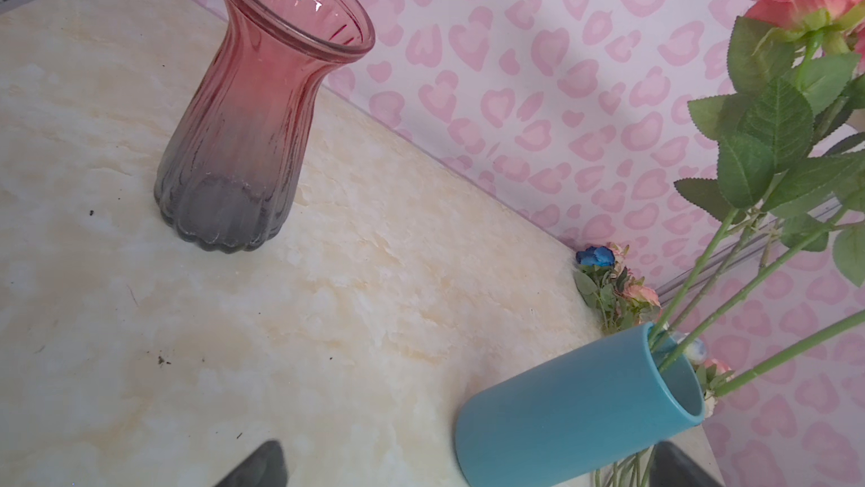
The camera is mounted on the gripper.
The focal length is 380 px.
the blue vase L/R of the jaws:
Right
fingers to the blue vase forward along the approach axis:
14.2 centimeters
